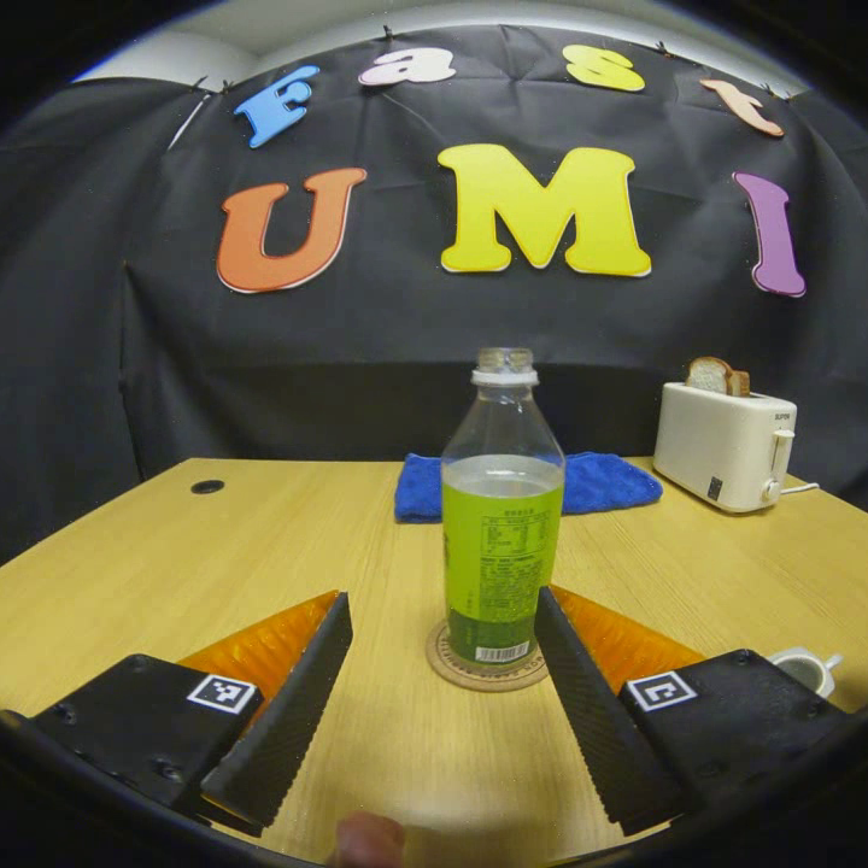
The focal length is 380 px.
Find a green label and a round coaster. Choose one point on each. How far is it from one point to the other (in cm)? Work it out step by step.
Green label: pixel (497, 528), depth: about 15.0 cm
Round coaster: pixel (455, 670), depth: about 17.6 cm
Offset across the image: about 10.4 cm
Depth offset = 17.6 - 15.0 = 2.6 cm
Total distance = sqrt(offset across the image^2 + depth offset^2) = sqrt(10.4^2 + 2.6^2) = 10.7 cm
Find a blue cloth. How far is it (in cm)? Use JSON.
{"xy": [610, 484], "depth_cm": 41.9}
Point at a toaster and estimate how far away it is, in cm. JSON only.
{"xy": [722, 432], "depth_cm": 34.8}
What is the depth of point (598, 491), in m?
0.406
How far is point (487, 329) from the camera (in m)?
0.513
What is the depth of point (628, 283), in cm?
48.0
